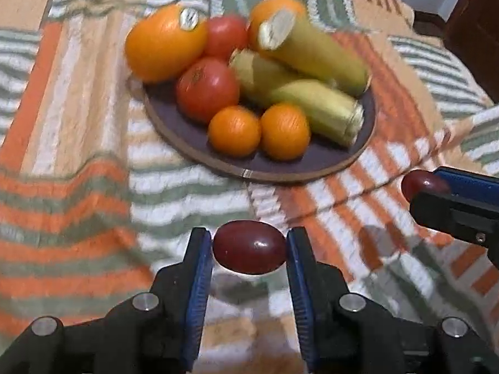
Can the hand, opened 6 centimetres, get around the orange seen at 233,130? Yes.
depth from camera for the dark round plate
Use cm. 22.9 centimetres from the camera.
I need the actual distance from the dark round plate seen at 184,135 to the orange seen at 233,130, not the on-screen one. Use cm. Best guess: 3.6 centimetres.
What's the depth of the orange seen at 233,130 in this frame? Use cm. Depth: 21.8 centimetres.
